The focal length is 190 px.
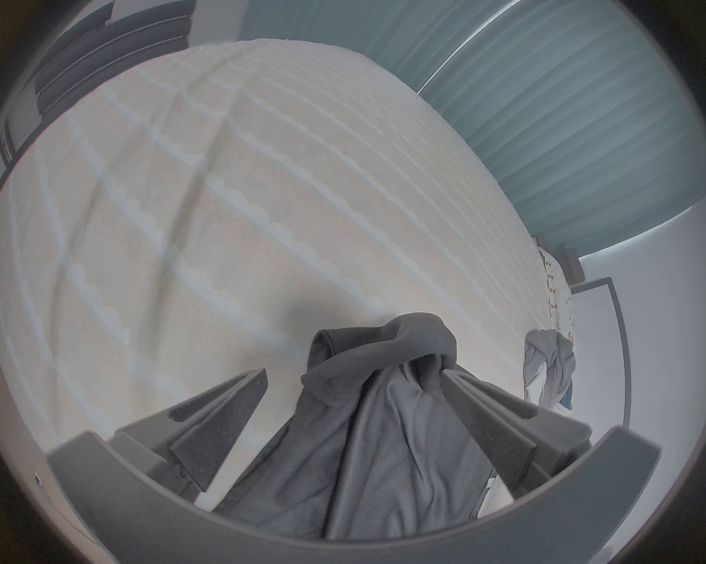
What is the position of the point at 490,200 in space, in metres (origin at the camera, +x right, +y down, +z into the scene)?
(0.492, -0.290, 0.555)

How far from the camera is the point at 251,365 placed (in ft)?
0.415

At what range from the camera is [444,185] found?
0.367 m

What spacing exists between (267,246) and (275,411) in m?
0.136

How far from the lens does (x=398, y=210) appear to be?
0.837 feet

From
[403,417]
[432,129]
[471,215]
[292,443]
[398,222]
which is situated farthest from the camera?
[432,129]

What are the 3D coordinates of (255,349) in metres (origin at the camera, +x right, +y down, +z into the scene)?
(-0.074, 0.051, 0.131)

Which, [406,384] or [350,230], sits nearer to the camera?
[406,384]

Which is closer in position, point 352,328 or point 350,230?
point 352,328

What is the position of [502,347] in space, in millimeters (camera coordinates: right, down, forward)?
(310, 135, 317)

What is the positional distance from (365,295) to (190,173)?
0.692 ft

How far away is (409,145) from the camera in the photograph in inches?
13.84

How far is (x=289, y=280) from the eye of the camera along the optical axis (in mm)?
158

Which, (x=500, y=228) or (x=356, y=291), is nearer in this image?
(x=356, y=291)

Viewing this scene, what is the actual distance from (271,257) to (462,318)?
27.2cm

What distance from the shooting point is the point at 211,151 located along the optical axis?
0.477ft

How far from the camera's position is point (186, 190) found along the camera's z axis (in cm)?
12.7

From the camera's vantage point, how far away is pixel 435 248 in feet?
0.897

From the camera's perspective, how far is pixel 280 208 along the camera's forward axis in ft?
0.561

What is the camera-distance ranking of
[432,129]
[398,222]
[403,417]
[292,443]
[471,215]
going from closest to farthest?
1. [292,443]
2. [403,417]
3. [398,222]
4. [471,215]
5. [432,129]

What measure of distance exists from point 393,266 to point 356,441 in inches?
7.20

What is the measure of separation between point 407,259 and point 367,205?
8.4cm

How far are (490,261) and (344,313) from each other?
391 mm
